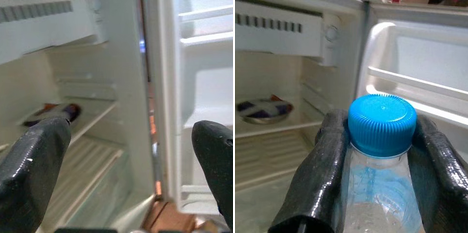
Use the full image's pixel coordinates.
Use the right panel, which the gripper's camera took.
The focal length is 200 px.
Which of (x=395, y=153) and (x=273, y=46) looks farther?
(x=273, y=46)

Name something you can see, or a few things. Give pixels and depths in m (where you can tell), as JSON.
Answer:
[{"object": "blue cap", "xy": [381, 124], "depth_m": 0.075}, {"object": "clear water bottle", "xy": [378, 194]}]

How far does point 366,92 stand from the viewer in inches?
15.34

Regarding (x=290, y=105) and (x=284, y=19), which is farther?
(x=290, y=105)

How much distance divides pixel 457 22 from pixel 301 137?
65.4 centimetres

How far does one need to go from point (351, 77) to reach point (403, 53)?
0.16 metres

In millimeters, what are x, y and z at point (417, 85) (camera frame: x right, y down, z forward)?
(114, -53, 332)

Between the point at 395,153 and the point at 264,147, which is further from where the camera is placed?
the point at 264,147

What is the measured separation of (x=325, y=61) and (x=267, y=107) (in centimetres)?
23.0

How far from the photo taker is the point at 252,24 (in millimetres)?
416

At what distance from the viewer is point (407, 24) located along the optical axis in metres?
0.38

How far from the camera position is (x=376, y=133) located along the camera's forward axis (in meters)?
0.07

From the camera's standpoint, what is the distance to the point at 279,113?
1.928ft

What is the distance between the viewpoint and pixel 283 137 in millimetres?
781

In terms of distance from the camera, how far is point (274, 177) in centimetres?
61.9

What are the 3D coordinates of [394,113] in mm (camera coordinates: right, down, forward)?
(18, -1, 82)

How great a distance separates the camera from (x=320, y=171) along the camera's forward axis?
60 mm

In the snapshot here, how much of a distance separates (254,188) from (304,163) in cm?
62.5
